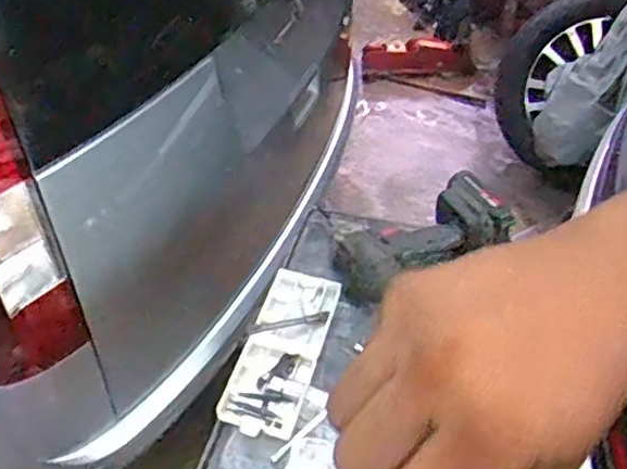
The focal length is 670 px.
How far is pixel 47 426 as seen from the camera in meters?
1.194

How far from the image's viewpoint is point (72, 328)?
3.370ft

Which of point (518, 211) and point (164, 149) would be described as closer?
point (164, 149)

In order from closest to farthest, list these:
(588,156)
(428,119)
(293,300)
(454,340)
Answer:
(454,340) → (293,300) → (588,156) → (428,119)

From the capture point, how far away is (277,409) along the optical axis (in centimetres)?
74.7

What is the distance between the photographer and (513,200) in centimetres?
243.1

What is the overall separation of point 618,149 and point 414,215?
0.805 meters

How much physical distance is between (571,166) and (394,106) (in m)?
0.836

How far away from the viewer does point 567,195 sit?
233.8 cm

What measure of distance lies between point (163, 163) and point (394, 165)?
1157mm

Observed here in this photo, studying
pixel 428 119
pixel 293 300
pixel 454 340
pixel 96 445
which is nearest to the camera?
pixel 454 340

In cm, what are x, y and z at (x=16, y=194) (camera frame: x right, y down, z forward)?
(-38.4, -5.2, 86.9)

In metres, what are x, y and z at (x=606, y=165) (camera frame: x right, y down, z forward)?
(0.812, -0.191, 1.844)

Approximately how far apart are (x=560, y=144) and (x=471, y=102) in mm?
732

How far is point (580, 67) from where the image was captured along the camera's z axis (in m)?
2.134

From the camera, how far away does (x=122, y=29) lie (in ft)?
4.352

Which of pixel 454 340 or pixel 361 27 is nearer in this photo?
pixel 454 340

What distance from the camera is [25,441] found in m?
1.185

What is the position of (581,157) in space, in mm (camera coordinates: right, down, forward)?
(876, -250, 2176)

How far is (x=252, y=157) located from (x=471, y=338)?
1.335 metres

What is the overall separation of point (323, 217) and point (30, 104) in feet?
2.496

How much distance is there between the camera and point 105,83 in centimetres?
137.6

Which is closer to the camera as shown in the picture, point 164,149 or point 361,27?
point 164,149
